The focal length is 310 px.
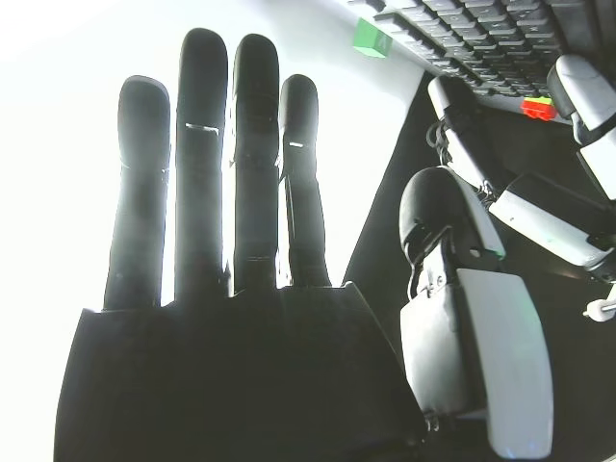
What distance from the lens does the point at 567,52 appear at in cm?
18.6

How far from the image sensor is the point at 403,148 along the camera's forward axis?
501 mm

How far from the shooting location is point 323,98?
0.41 m

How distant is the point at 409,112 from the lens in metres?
0.49

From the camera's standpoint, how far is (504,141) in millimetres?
512

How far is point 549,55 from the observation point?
0.637 ft

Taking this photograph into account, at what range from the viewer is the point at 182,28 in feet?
1.00

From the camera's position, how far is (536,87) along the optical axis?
257mm
